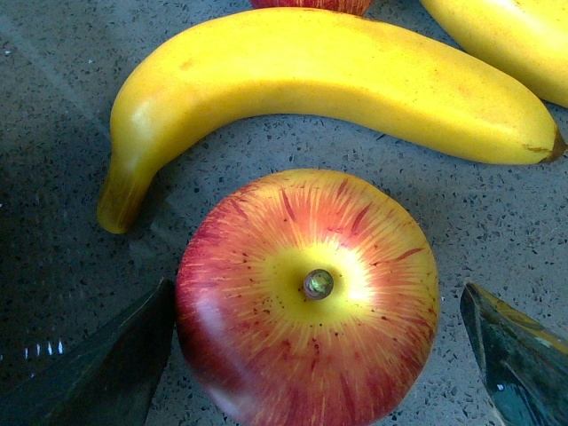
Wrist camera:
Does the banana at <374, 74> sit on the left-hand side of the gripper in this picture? no
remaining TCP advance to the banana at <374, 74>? 6.4cm.
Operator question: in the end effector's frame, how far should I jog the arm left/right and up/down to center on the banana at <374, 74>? Right: 2.5cm, up: 5.0cm.
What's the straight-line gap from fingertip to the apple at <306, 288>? 1.9cm.
